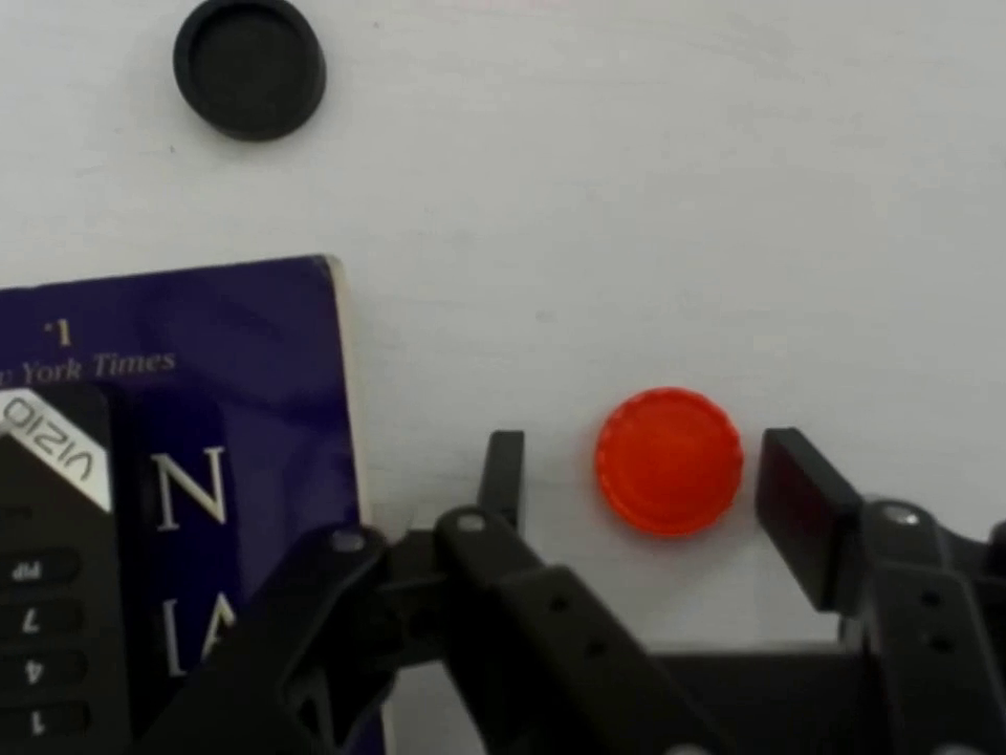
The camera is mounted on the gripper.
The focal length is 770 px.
If the red token at (666, 449) and the book traded places in a tray, with the red token at (666, 449) moving to where the book is, which way in the image would the red token at (666, 449) move, left or right?
A: right B: left
Answer: B
Would a person facing the camera see the red token at (666, 449) to the right of the black disc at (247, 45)?
A: yes B: no
Answer: B
After a quarter turn clockwise of the image, which of the black disc or the book lies closer to the right edge?
A: the black disc B: the book
Answer: A
Cropping in from just one edge, from which edge, bottom or top, would the red token at (666, 449) survive longer than the black disc?
A: top B: bottom
Answer: A
